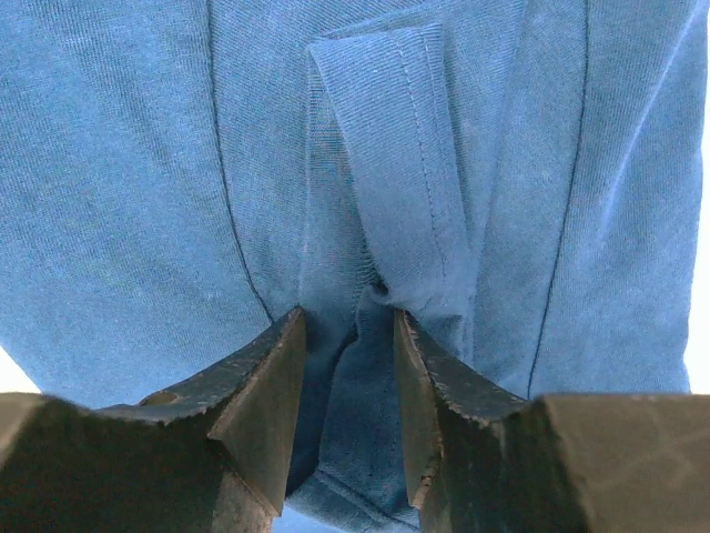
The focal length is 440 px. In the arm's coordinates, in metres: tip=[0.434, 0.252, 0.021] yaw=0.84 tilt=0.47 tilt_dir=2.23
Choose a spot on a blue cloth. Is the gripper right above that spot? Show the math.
Blue cloth: at (479, 167)
Spot straight below the gripper: (348, 318)
Offset right in the picture ≈ 0.038 m
Offset up in the picture ≈ 0.052 m
Picture right, in the arm's axes = (cos(yaw), sin(yaw)) = (cos(0.84), sin(0.84)) = (0.667, 0.745)
Picture up, in the arm's axes = (-sin(yaw), cos(yaw)) = (-0.745, 0.667)
Move = offset right × picture right + offset up × picture up = 0.038 × (0.667, 0.745) + 0.052 × (-0.745, 0.667) = (-0.013, 0.063) m
Target = tip + move = (0.434, 0.252) + (-0.013, 0.063) = (0.421, 0.315) m
Length of the move = √((-0.013)² + 0.063²) = 0.064 m
Lined up (within 0.02 m)? 0.064 ≥ 0.02, so no
